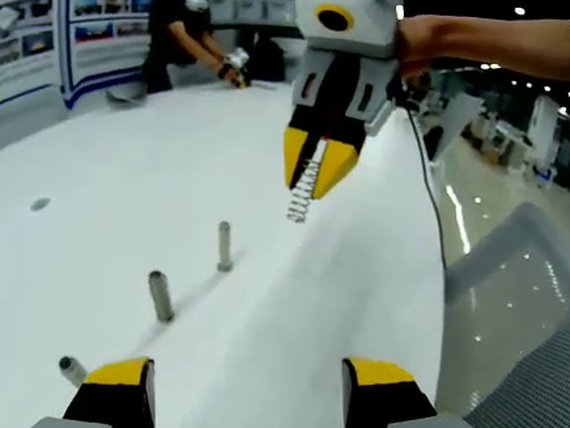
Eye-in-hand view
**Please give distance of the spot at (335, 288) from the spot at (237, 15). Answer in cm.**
271.8cm.

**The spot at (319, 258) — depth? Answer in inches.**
12.7in.

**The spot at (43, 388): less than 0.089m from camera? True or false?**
False.

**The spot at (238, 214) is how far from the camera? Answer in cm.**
37.5cm.

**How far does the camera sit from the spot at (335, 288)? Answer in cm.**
28.7cm.

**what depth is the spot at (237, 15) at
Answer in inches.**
83.1in.

